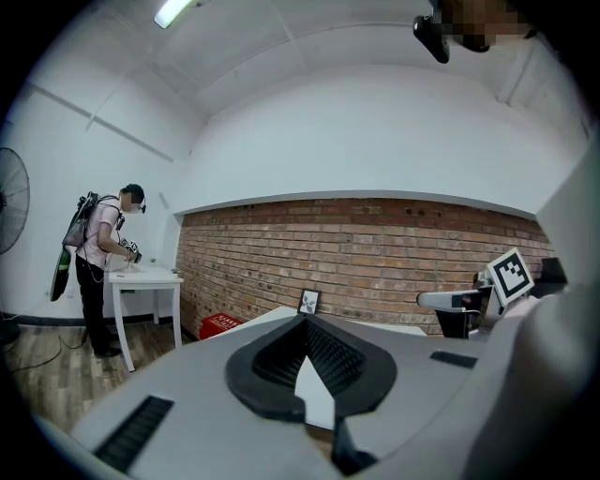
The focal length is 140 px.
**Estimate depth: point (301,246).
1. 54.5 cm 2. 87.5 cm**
2. 87.5 cm

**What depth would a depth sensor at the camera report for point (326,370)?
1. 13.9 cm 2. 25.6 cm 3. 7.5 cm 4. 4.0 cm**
3. 7.5 cm

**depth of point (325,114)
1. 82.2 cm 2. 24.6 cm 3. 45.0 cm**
1. 82.2 cm

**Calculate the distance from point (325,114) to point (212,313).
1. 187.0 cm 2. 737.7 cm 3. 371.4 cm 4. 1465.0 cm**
1. 187.0 cm

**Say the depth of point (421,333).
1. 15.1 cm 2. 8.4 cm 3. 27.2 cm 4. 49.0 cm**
4. 49.0 cm

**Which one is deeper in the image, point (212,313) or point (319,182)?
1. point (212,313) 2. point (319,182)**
1. point (212,313)

